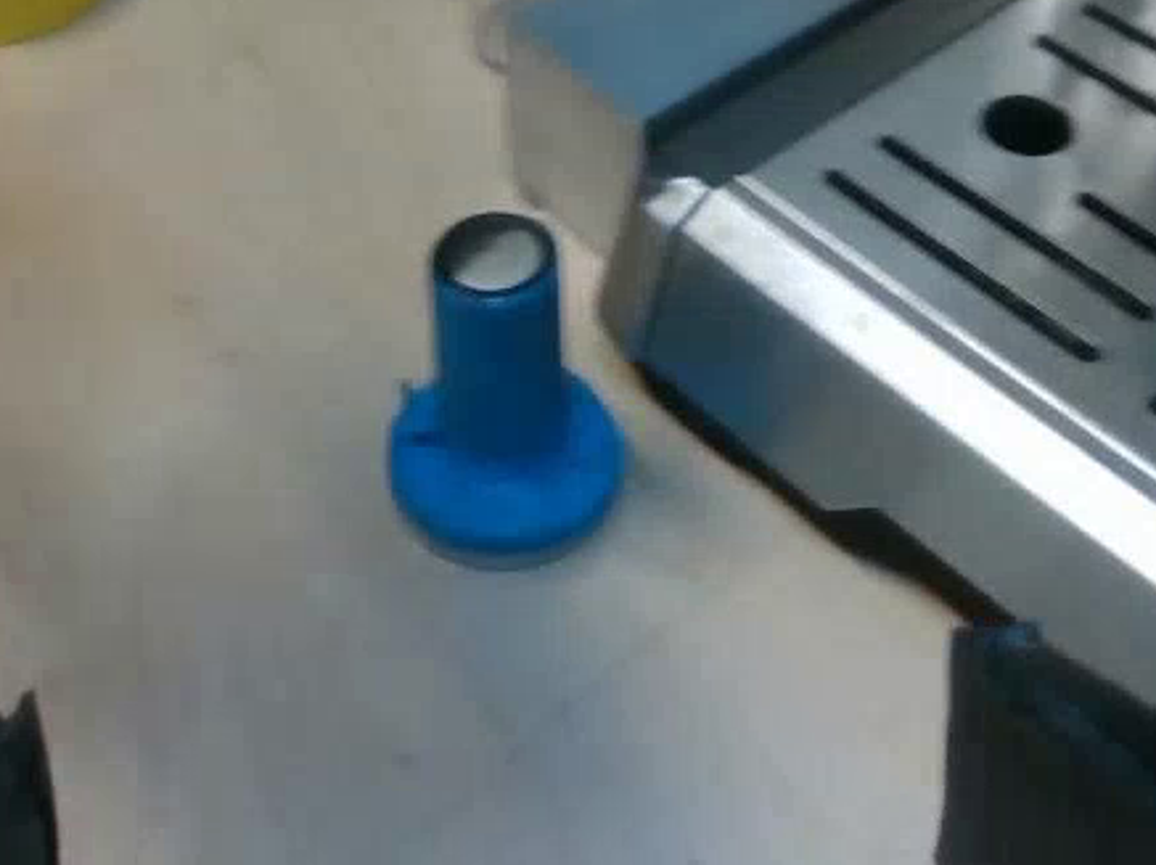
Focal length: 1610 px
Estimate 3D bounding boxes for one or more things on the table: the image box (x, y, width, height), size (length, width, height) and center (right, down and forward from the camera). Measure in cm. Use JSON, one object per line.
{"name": "blue plastic tamper", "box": [389, 212, 235, 354], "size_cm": [4.8, 3.5, 6.9], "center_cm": [-1.5, -0.5, 32.5]}

